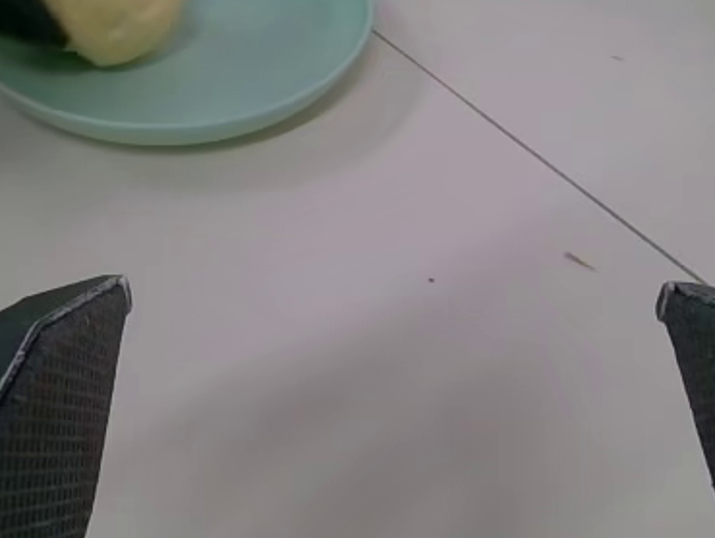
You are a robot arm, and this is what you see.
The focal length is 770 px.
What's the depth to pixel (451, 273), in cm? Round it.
Estimated at 30 cm.
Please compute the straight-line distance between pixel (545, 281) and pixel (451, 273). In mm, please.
It comes to 37 mm.
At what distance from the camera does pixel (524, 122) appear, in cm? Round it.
Roughly 37 cm from the viewpoint.
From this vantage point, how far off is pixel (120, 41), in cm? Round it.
Its depth is about 32 cm.
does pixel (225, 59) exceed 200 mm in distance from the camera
yes
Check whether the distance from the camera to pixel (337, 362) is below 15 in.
yes
